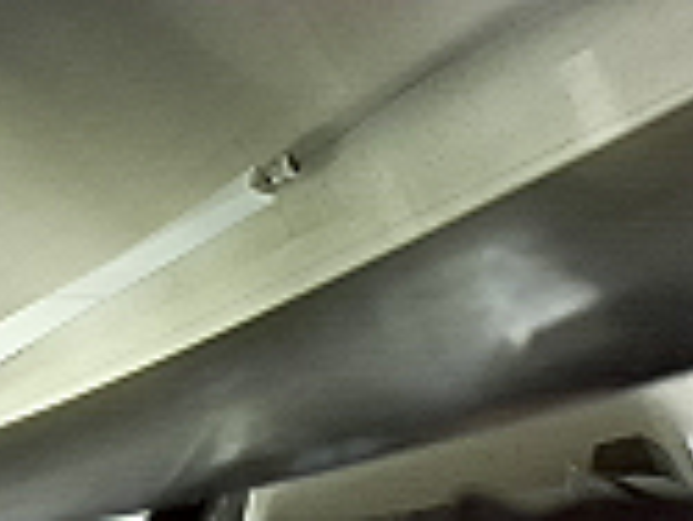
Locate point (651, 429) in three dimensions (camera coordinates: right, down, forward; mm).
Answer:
(376, 210, 630)

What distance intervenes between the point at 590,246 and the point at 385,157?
0.649 meters

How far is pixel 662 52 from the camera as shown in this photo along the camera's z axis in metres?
0.621

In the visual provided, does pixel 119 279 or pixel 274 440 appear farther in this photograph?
pixel 119 279

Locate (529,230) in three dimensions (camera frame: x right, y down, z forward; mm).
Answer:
(64, -11, 178)

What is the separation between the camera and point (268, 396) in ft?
0.707

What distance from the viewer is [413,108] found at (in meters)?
0.775

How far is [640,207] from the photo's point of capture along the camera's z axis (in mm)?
165

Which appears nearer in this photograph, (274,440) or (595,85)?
(274,440)

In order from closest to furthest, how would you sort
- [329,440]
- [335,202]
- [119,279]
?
[329,440], [335,202], [119,279]

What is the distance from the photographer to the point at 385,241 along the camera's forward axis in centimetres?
78.8

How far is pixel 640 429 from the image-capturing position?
0.639 metres

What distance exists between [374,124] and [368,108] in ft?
0.281

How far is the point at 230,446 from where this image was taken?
0.725ft

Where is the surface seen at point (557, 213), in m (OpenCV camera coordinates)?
(0.073, -0.016, 0.175)

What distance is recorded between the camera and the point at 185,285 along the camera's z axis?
1007mm

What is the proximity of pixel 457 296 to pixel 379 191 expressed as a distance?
24.54 inches

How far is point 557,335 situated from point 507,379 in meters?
0.022

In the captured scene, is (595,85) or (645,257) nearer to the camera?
(645,257)

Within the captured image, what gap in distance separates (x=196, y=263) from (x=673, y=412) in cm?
80.8

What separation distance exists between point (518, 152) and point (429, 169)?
0.416 feet

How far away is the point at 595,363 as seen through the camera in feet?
0.513

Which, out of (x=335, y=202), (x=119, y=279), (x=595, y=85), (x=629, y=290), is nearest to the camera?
(x=629, y=290)
